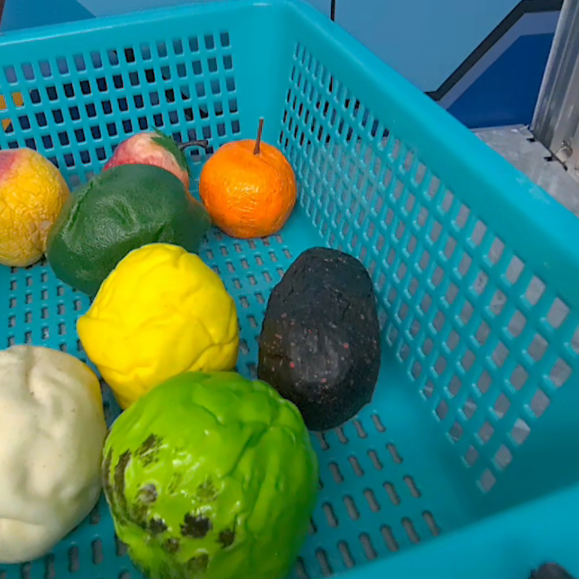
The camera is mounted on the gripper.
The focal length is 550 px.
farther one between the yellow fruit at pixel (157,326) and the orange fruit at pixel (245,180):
orange fruit
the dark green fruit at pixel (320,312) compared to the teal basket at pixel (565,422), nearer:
teal basket
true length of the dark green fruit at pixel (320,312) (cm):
7
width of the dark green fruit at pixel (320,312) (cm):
5
